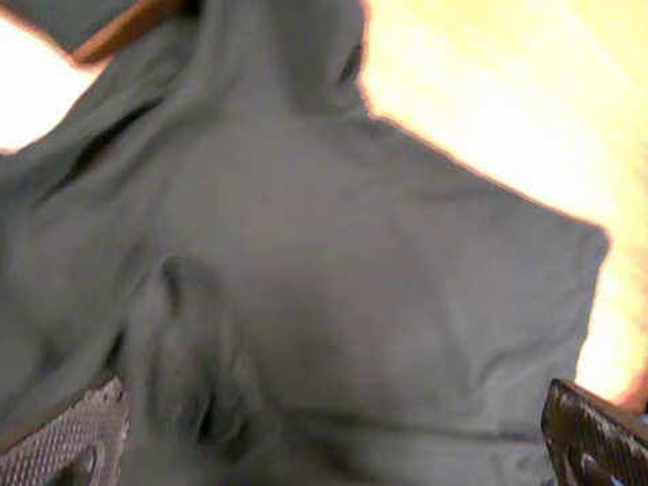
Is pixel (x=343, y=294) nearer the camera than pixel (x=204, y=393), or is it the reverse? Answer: Pixel (x=204, y=393)
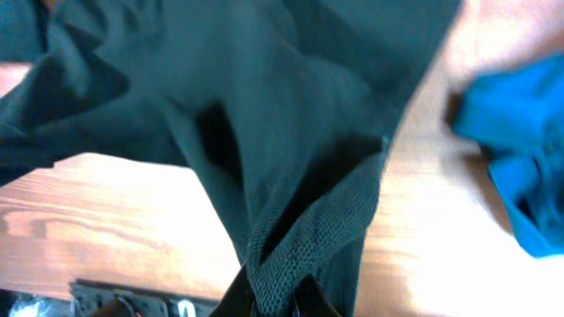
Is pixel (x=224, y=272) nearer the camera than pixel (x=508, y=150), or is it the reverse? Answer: Pixel (x=508, y=150)
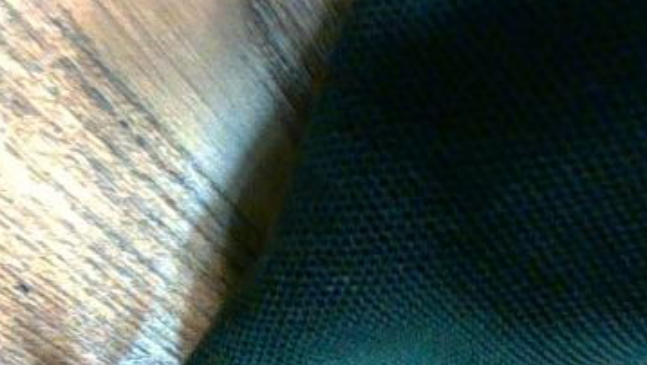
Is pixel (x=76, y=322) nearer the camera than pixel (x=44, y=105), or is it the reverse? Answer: Pixel (x=44, y=105)
